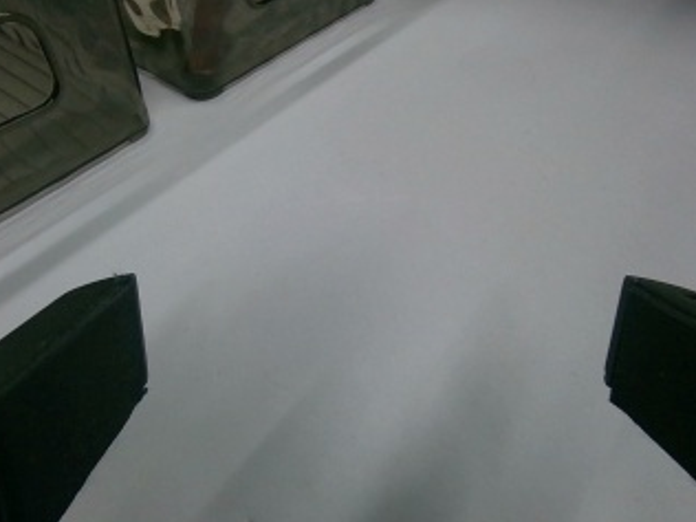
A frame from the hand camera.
How far into the scene is the spot at (584, 289), counting from the camera (cm)? Use a full sentence.
The distance from the camera to the spot at (584, 289) is 17.4 cm.

whats closer to the camera the spot at (672, 170) or the spot at (459, 283)
Use a full sentence.
Depth-wise, of the spot at (672, 170) and the spot at (459, 283), the nearer is the spot at (459, 283).

What is the distance between the camera and the spot at (423, 208) (cm)? Use a full sentence.
The spot at (423, 208) has a depth from the camera of 19.2 cm.

Estimate the camera's range to the spot at (635, 124). I need it in cm. Use a full sentence.
The photo places the spot at (635, 124) at a depth of 23.8 cm.

What's the distance to the spot at (313, 161) from the camera position (cm)? Tell me briefly.
The spot at (313, 161) is at a depth of 20.4 cm.

I want to know how far the spot at (313, 161) is from the spot at (423, 208). I need it in cm. Reply in plain English.
Straight-line distance, the spot at (313, 161) to the spot at (423, 208): 5.1 cm.

depth from camera for the spot at (320, 29)
I need it in cm. Use a full sentence.
Relative to the camera, the spot at (320, 29) sits at a depth of 26.5 cm.

What distance is there between the spot at (320, 29) and the spot at (584, 289) (cm)? Use a full sentence.
As the crow flies, the spot at (320, 29) to the spot at (584, 289) is 19.4 cm.

